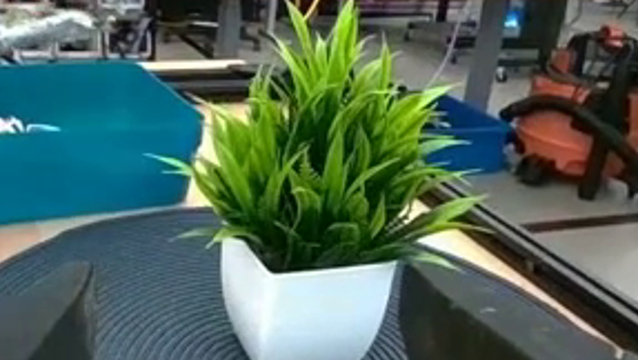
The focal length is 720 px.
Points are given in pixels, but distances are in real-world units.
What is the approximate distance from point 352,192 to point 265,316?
0.237 ft

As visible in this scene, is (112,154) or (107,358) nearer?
(107,358)

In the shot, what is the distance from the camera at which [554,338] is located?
0.084 meters

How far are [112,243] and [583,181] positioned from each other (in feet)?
8.602

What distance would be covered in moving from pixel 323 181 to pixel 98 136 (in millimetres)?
219

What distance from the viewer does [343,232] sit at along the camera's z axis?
329 mm

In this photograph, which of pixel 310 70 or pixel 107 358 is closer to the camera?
pixel 310 70

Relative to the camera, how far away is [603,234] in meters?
2.601

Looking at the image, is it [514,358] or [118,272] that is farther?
[118,272]

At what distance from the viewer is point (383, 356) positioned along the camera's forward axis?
1.299 ft

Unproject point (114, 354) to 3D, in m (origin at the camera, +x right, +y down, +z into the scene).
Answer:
(-0.105, 0.090, 0.361)

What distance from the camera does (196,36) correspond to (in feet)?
10.263

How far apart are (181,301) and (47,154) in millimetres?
142

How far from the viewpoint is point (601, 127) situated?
2.752 m

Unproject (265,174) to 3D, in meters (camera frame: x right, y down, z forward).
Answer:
(-0.025, -0.002, 0.322)

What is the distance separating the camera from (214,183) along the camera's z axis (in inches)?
13.09

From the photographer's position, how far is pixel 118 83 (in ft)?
2.083

